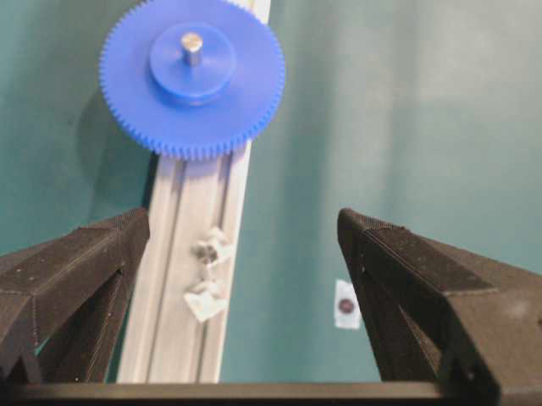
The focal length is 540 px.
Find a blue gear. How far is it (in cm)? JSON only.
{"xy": [198, 117], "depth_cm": 34.4}
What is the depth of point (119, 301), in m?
0.141
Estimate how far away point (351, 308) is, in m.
0.368
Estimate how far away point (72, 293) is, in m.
0.111
